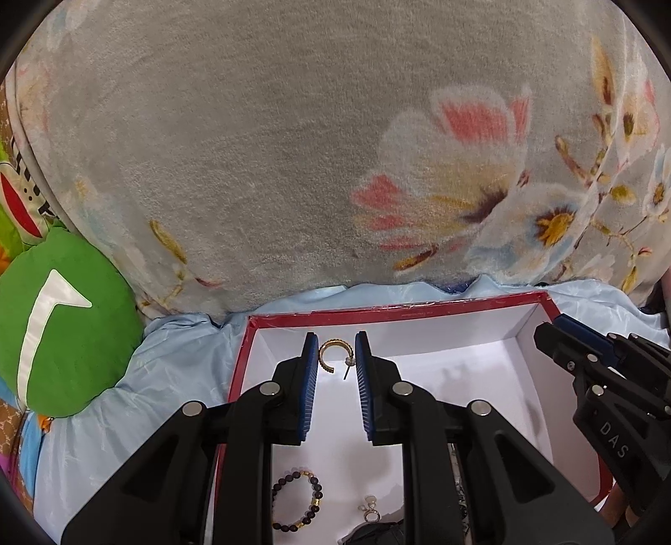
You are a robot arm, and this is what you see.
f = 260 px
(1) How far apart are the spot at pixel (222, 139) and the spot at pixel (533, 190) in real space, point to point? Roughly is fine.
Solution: Approx. 0.31 m
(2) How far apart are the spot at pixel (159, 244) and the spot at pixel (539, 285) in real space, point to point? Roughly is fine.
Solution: Approx. 0.57 m
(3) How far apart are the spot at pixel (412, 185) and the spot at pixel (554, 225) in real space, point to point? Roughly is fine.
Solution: Approx. 0.21 m
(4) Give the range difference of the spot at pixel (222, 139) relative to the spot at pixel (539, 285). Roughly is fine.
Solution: Approx. -0.15 m
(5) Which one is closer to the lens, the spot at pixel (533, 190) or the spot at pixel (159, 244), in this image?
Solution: The spot at pixel (533, 190)
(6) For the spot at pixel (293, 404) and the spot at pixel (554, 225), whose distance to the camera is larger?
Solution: The spot at pixel (554, 225)
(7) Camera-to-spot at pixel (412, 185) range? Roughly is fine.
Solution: Approx. 0.22 m
